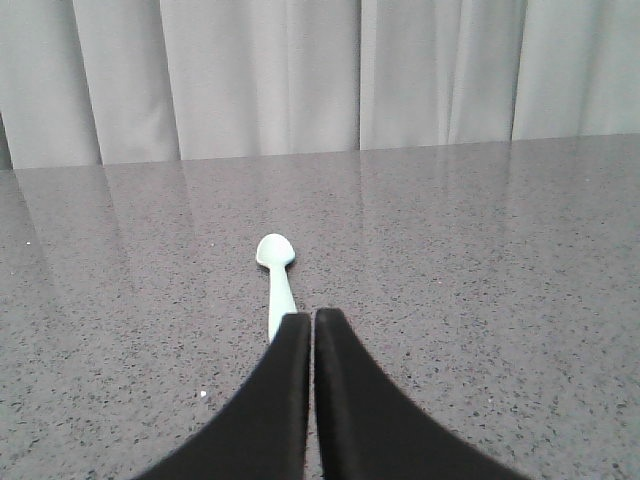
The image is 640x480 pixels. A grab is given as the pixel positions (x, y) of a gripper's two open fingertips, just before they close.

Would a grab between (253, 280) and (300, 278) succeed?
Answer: Yes

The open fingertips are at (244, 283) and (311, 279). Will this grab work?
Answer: Yes

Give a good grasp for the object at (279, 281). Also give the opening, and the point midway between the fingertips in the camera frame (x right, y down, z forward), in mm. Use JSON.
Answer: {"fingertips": [[253, 280], [301, 276]], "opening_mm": 38, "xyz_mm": [-24, 46, 389]}

